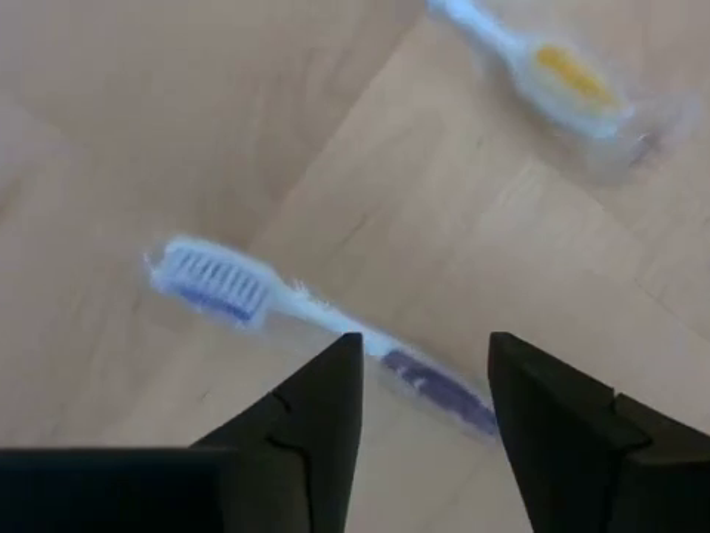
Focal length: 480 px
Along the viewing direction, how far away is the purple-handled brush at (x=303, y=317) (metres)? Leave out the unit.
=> 0.140
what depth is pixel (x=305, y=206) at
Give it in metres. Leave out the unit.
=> 0.137
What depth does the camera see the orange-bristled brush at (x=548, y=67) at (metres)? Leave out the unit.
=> 0.131
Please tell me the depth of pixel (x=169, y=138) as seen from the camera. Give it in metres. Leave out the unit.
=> 0.137
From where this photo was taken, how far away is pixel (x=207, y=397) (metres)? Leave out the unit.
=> 0.143
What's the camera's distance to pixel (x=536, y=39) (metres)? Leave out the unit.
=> 0.130
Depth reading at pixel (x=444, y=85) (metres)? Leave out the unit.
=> 0.133
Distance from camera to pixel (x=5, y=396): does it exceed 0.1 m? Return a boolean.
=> True
